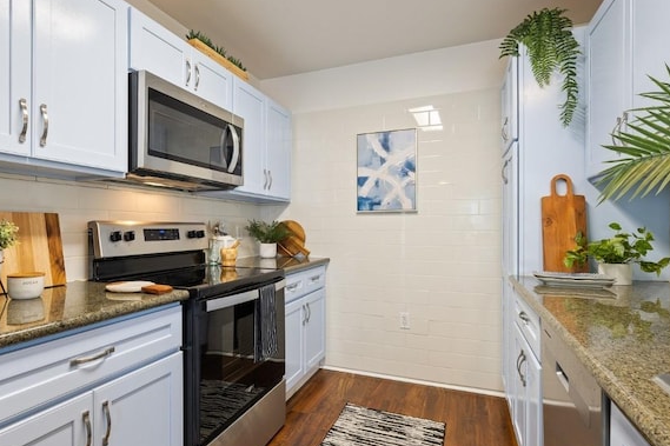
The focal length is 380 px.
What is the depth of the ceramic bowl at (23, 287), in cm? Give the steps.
Edge pixels: (6, 286), (44, 286)
True size ≈ 13.3 cm
Size in pixels = 44 - 6 = 38 px
Depth = focal length * true size / size in pixels = 380 * 13.3 / 38 = 133.0 cm
